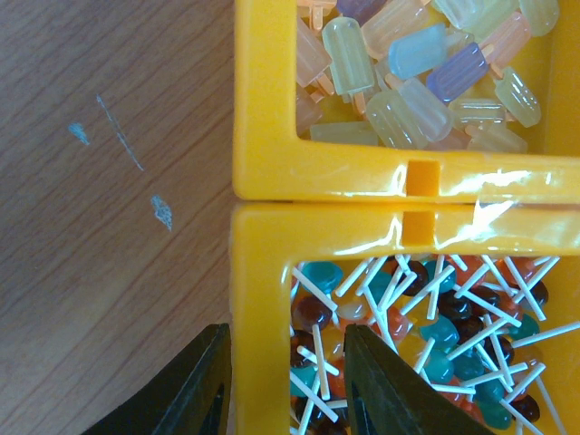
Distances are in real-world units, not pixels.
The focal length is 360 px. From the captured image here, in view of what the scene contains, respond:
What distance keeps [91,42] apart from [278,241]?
0.10 meters

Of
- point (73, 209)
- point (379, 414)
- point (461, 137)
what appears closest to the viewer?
point (379, 414)

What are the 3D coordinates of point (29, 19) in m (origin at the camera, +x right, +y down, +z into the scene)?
(-0.084, -0.066, 0.115)

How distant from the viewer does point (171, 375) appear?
0.07 metres

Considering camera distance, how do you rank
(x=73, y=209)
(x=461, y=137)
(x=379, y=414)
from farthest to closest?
(x=461, y=137)
(x=73, y=209)
(x=379, y=414)

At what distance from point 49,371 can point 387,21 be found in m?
0.18

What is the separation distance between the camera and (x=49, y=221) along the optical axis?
12.2 cm

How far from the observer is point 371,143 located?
0.14 m

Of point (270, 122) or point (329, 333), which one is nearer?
point (270, 122)

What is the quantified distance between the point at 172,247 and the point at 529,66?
0.566ft

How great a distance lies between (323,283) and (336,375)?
0.04 meters

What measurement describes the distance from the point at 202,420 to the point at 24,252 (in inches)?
3.71

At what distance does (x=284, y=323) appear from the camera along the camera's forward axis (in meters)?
0.08

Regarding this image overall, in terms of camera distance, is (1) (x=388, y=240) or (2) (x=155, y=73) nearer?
(1) (x=388, y=240)

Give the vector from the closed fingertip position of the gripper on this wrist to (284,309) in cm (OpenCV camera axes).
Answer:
(-0.1, -1.3, -1.3)

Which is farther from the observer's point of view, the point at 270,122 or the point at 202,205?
the point at 202,205

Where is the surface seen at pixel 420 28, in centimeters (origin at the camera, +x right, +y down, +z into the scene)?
(5.3, -7.5, 13.7)

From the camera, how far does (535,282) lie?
14.6cm

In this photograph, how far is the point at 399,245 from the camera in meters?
0.09

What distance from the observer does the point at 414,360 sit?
14.6 cm

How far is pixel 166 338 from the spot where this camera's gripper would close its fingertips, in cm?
6.3

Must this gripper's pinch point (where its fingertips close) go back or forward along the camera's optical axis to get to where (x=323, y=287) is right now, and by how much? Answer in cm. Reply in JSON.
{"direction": "forward", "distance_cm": 3.0}

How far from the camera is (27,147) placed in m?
0.12

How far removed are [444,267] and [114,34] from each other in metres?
0.15

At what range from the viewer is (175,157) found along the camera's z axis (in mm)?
130

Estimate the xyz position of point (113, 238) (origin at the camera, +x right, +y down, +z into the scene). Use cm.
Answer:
(-6.2, 0.7, 12.8)

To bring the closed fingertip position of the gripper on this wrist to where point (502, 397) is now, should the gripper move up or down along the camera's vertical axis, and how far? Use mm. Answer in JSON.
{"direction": "down", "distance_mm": 41}
